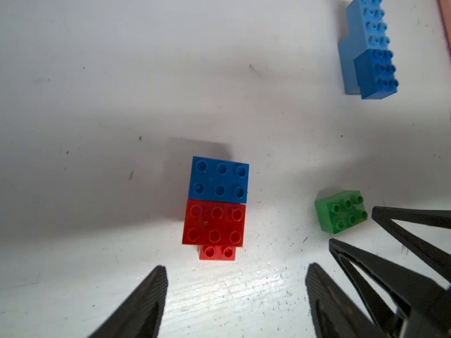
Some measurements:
Operator: fingertips to the blue brick located at (x=219, y=178), full move in tool frame pls
Round it.
Robot: 1 centimeter left, then 1 centimeter up, then 7 centimeters forward.
